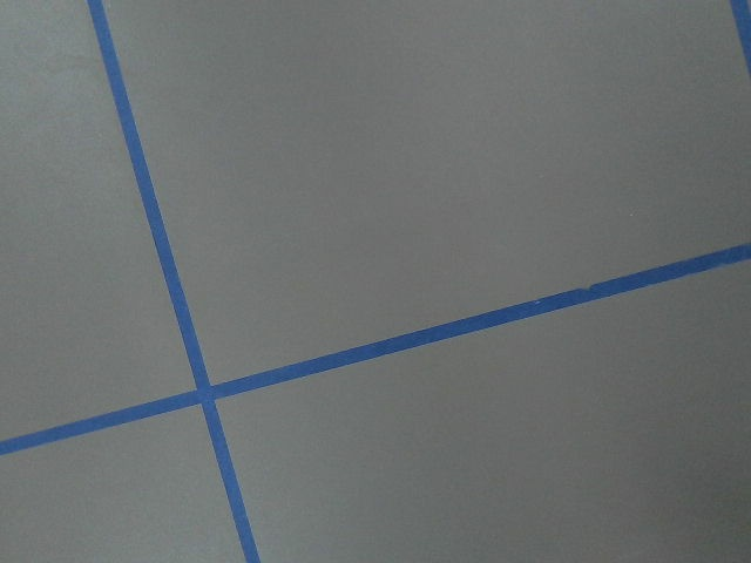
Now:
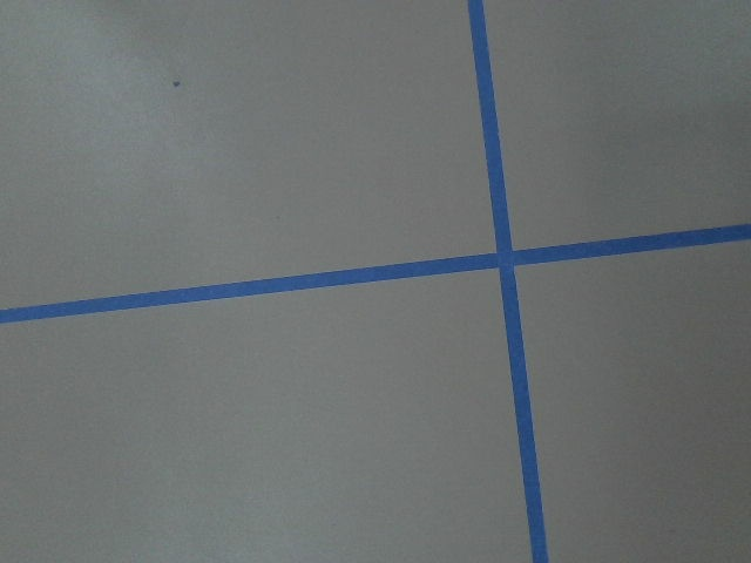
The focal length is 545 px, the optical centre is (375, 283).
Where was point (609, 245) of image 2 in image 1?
[298, 367]
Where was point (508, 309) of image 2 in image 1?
[220, 437]
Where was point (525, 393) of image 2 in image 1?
[248, 512]
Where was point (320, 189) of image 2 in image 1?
[32, 350]
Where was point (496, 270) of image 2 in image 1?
[199, 406]
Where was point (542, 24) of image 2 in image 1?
[202, 164]
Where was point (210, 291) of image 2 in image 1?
out of view
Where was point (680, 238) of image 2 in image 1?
[359, 351]
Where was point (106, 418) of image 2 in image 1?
out of view
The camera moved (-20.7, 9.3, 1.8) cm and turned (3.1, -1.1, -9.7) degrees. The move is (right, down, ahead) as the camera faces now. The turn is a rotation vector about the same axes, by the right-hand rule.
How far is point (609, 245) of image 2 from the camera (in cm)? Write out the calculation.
Match in image 1: (298, 367)
Lens distortion: small
Without the rotation = (298, 367) rotated by (-3.1, 1.1, 9.7) degrees = (292, 384)
Disparity in x = 292 − 609 = -317 px
Pixels from centre = 292 − 375 = -83 px
Depth = (focal length × move right − pixels from centre × move ahead) ÷ disparity = (545 × (-20.7) − (-83) × 1.8) ÷ (-317) = (-11281.5 − (-149.4)) ÷ (-317) = -11132.1 ÷ (-317) = 35.1 cm
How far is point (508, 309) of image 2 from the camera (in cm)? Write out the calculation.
Match in image 1: (220, 437)
Lens distortion: small
Without the rotation = (220, 437) rotated by (-3.1, 1.1, 9.7) degrees = (202, 440)
Disparity in x = 202 − 508 = -306 px
Pixels from centre = 202 − 375 = -173 px
Depth = (focal length × move right − pixels from centre × move ahead) ÷ disparity = (545 × (-20.7) − (-173) × 1.8) ÷ (-306) = (-11281.5 − (-311.4)) ÷ (-306) = -10970.1 ÷ (-306) = 35.9 cm
